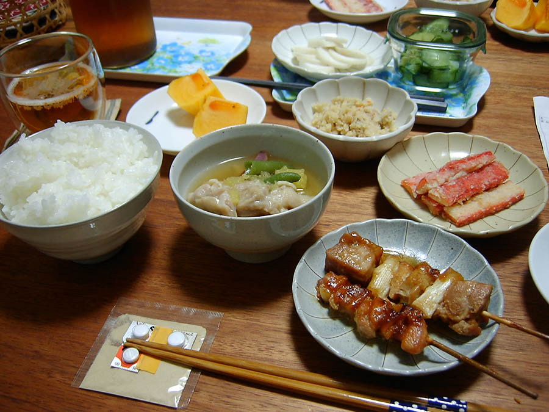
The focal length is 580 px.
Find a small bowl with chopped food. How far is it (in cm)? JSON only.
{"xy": [254, 187], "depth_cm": 41.9}
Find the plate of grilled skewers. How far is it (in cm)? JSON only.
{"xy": [398, 296], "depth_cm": 40.0}
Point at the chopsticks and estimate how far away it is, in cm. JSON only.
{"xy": [419, 99], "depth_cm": 59.2}
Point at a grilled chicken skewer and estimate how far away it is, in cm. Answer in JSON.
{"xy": [389, 321], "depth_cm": 37.2}
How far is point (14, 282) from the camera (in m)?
0.444
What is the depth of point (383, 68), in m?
0.654
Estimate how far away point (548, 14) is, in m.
0.725
